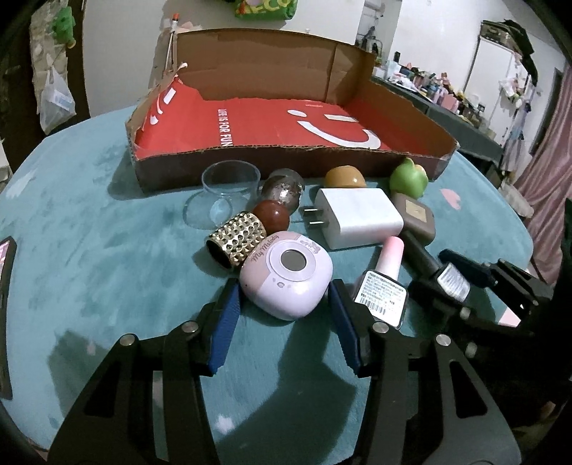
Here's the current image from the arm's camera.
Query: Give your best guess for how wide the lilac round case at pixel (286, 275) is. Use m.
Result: 0.044
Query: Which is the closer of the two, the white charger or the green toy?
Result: white charger
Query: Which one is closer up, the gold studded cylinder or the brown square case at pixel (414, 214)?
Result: gold studded cylinder
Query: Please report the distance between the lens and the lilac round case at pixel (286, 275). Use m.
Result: 0.107
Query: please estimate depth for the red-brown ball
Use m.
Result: 0.138
